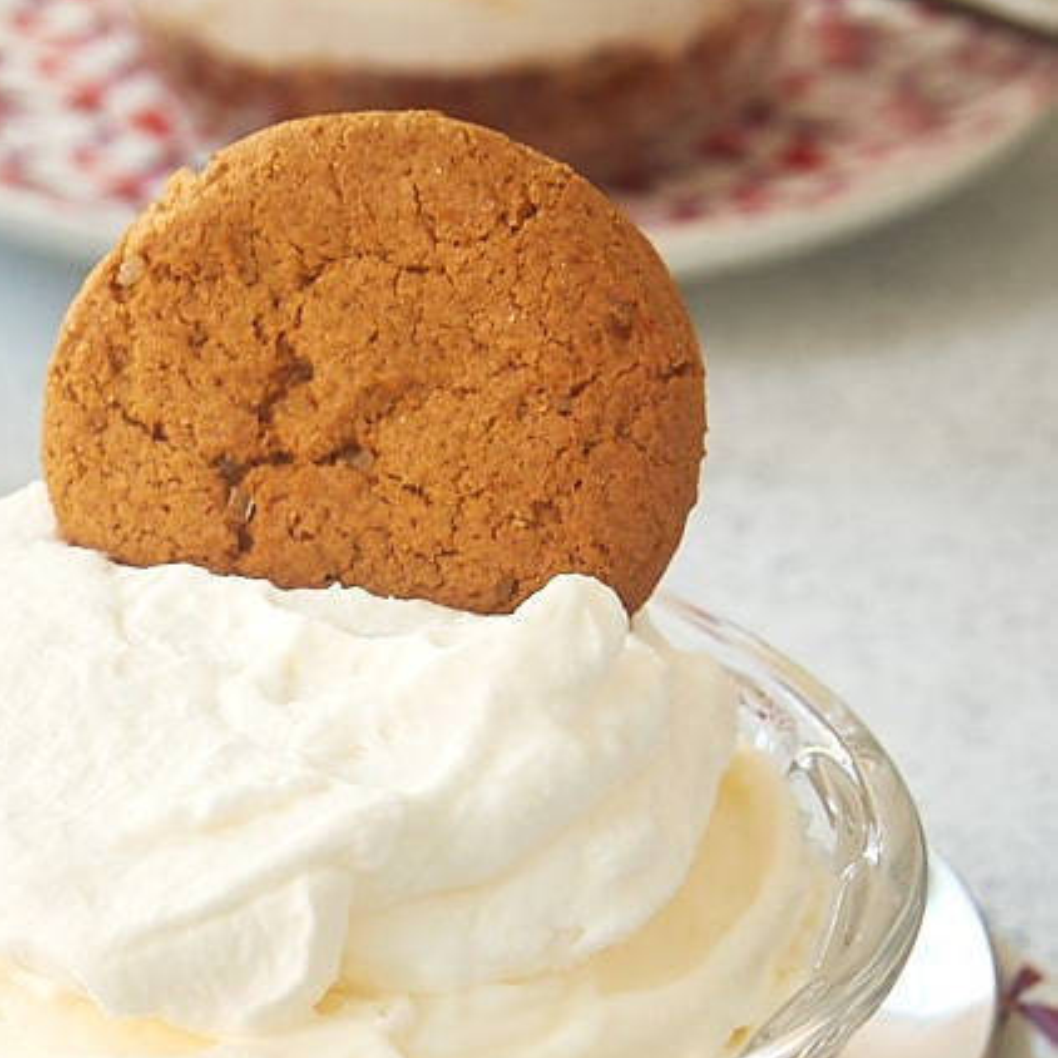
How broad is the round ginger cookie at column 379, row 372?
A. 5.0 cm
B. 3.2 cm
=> A
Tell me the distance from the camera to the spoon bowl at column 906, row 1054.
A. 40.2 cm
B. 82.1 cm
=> A
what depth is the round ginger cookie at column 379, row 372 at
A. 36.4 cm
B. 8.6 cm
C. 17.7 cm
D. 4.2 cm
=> A
